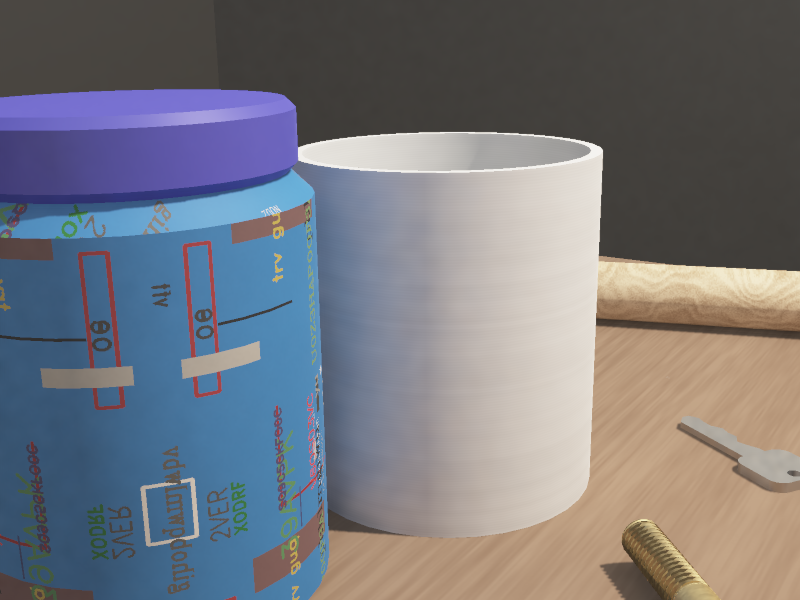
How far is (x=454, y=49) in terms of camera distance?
2926mm

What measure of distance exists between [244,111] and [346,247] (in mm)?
63

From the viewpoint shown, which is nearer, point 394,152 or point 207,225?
point 207,225

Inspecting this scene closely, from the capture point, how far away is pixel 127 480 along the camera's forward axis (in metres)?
0.179

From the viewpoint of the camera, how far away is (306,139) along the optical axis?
3.156 metres

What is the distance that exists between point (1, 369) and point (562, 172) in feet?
0.433

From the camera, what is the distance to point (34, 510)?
18.2 centimetres

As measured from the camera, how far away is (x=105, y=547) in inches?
7.19

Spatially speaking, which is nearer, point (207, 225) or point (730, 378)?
point (207, 225)

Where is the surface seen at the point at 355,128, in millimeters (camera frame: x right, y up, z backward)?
(-142, 547, -3093)

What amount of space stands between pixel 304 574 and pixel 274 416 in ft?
0.132

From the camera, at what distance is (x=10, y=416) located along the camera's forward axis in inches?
7.02

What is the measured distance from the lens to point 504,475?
24.6 centimetres

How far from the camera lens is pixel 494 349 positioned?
0.236 meters

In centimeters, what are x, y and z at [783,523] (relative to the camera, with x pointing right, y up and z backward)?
(10.0, -5.8, -25.3)

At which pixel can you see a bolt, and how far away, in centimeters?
[663,563], 21.5 centimeters

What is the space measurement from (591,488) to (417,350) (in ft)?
0.246

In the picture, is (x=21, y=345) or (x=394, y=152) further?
(x=394, y=152)
